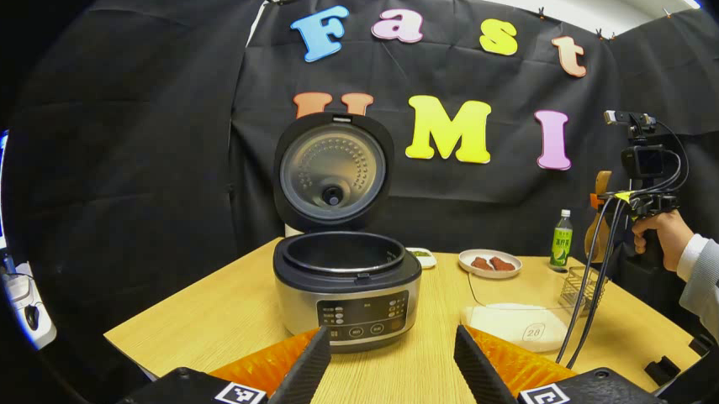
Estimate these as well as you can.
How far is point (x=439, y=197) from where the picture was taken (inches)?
41.0 in
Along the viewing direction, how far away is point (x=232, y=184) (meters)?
1.040 m
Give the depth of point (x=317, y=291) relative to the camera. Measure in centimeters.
33.3 cm
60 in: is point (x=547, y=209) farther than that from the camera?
no
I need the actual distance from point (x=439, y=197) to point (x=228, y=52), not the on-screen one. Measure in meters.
1.172 m
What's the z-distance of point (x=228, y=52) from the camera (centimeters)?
89.1 cm
